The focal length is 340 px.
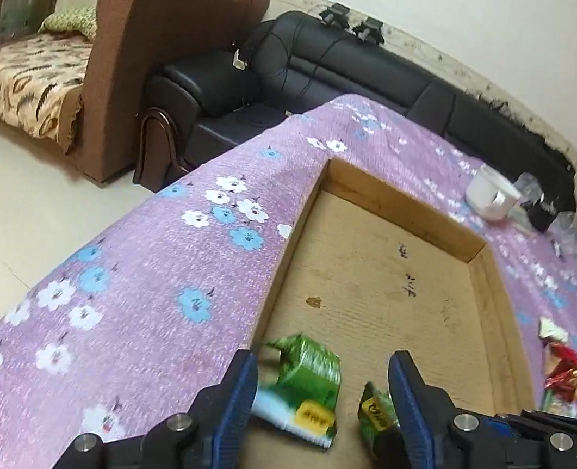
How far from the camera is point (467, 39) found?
130.9cm

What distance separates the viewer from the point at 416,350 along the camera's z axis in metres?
0.218

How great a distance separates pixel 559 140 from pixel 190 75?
184.0cm

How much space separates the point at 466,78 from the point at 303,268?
1688 millimetres

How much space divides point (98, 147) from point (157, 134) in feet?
0.843

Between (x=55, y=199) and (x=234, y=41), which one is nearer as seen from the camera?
(x=55, y=199)

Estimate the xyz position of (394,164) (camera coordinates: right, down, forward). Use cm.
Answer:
(15.1, -10.5, 46.7)

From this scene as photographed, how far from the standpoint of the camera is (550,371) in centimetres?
24.9

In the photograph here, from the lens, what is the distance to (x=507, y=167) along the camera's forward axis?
1327mm

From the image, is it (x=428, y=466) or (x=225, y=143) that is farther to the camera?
(x=225, y=143)

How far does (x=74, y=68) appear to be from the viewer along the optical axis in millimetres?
1246

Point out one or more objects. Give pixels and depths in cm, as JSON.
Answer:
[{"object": "white mug", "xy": [491, 195], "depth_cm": 43.4}, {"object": "tabletop", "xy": [119, 295], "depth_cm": 17.0}, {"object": "brown armchair", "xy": [162, 44], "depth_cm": 108.2}, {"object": "black leather sofa", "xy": [380, 82], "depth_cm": 137.5}]

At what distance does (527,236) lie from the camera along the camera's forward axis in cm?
50.9

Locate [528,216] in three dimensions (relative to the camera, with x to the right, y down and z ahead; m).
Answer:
(0.501, -0.052, 0.575)

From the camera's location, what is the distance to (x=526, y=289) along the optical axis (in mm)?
355

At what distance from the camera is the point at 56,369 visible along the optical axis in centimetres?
12.5

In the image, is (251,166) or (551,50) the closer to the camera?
(251,166)

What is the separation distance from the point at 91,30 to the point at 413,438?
2427 millimetres
